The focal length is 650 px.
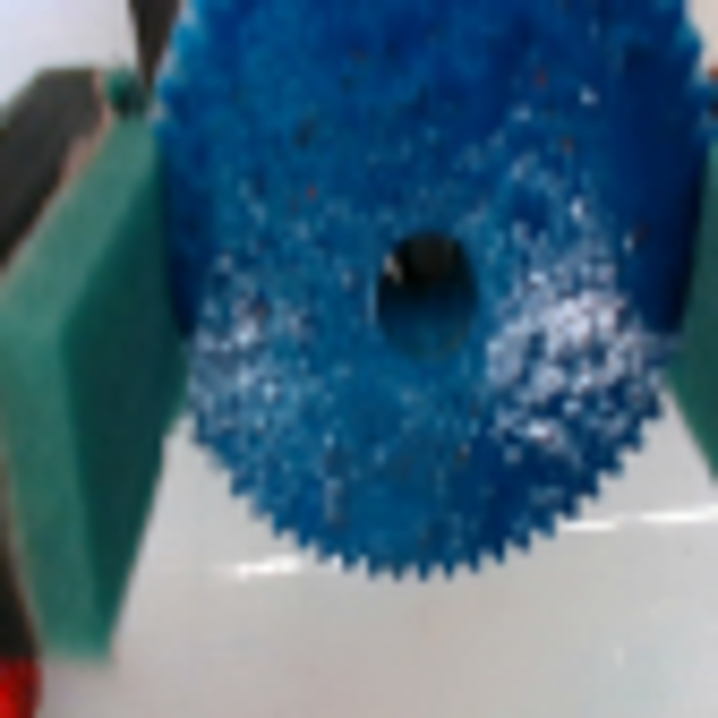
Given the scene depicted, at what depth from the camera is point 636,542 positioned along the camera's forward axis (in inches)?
14.58

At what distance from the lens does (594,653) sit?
1.172 feet

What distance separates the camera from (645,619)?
1.180 feet

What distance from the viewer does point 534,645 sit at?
0.357 metres

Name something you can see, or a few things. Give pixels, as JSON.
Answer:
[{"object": "flat round bright-blue plastic gear", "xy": [397, 286]}]

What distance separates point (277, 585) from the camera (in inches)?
14.99

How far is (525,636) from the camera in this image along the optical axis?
35.9 cm

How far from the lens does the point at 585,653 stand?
0.357 meters
